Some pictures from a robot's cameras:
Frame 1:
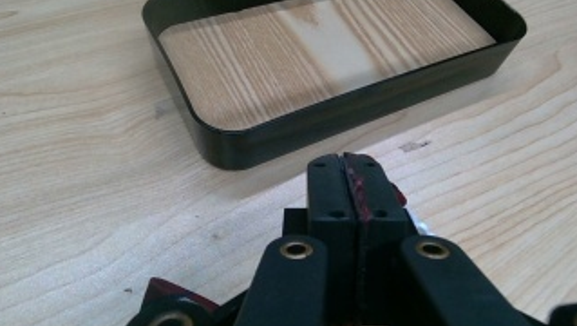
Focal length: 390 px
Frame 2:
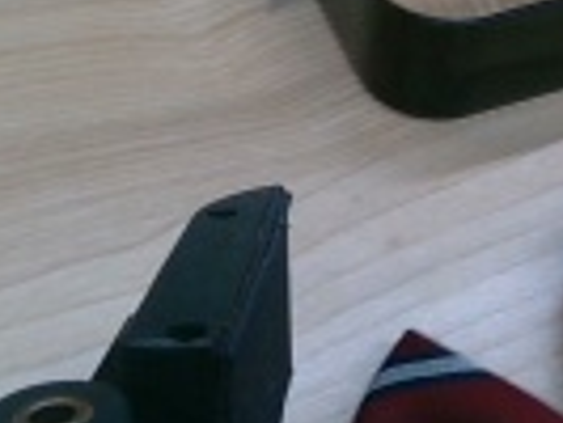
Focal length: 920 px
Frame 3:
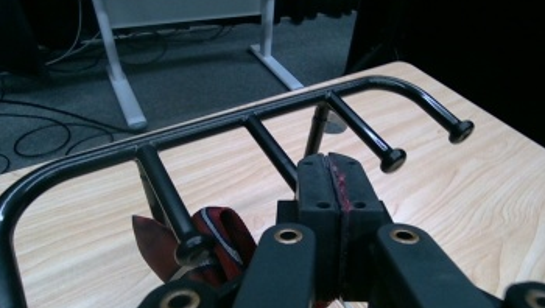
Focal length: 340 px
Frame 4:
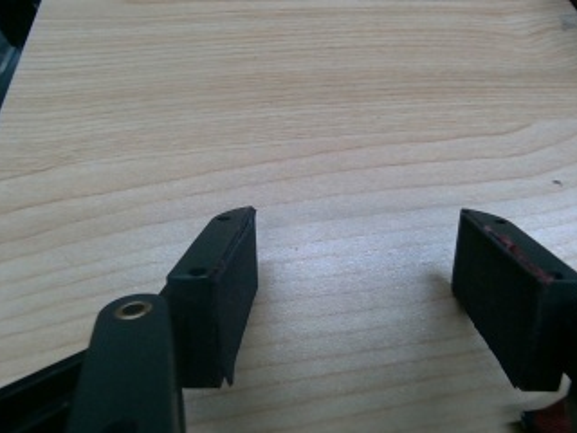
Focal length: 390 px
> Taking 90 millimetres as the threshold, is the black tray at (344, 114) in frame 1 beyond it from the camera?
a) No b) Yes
b)
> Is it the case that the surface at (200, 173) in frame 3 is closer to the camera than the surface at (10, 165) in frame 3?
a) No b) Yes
b)
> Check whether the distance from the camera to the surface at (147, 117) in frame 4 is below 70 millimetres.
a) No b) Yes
a)
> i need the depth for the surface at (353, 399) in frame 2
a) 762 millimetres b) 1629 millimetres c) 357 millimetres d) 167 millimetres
d)
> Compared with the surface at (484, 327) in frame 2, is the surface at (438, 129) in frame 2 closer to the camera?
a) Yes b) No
b)
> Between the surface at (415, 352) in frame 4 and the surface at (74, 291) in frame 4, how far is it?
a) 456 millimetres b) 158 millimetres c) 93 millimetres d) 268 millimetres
c)
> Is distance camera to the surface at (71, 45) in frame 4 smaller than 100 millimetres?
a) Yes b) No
b)
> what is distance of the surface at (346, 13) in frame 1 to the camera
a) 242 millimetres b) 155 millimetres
a)
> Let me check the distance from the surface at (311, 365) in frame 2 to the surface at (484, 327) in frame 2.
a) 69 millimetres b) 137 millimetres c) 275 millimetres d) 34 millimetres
d)
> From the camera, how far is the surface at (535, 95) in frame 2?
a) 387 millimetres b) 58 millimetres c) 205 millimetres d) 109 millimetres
c)
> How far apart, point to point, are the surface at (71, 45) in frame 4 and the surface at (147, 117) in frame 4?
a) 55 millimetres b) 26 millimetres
a)
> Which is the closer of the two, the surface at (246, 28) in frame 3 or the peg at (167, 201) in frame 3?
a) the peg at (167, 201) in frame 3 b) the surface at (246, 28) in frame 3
a)
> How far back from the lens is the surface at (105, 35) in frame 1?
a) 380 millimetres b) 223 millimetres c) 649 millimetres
b)
